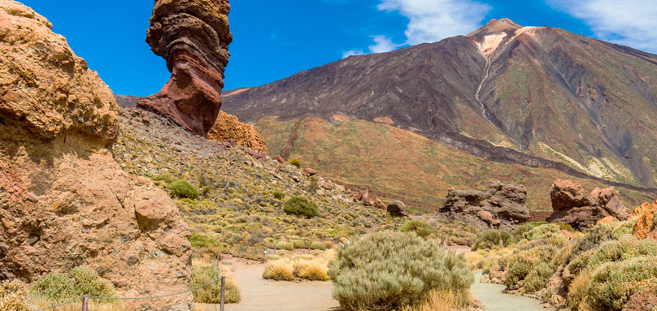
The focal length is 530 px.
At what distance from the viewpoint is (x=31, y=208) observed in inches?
303

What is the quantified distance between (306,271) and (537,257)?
24.7 ft

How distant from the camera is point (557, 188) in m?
33.2

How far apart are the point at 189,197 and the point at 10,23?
74.6ft

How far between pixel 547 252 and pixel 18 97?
48.1 feet

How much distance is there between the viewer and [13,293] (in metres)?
6.75

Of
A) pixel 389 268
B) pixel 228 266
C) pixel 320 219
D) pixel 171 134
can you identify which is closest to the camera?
pixel 389 268

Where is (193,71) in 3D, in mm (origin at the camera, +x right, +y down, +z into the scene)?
(-10116, -6477, 41839)

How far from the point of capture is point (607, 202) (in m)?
31.8

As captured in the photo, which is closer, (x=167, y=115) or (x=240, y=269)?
(x=240, y=269)

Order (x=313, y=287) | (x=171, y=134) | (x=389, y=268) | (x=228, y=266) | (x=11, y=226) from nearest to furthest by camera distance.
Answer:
(x=11, y=226) < (x=389, y=268) < (x=313, y=287) < (x=228, y=266) < (x=171, y=134)

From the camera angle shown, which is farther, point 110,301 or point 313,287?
point 313,287

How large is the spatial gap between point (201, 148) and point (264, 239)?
16.6 metres

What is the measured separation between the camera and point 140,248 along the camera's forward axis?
9.15 meters

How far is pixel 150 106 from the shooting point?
42.7 meters

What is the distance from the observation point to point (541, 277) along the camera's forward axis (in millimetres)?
14536

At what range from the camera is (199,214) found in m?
27.6

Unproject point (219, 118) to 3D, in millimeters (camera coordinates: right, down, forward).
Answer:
(-9581, -3311, 49039)

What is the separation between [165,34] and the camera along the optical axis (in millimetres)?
41460

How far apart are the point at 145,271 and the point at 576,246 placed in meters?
10.8

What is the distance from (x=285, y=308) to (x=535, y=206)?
61.1 meters

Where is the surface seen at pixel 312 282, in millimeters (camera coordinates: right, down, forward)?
(-450, 4187, 17655)

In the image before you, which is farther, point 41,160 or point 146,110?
point 146,110
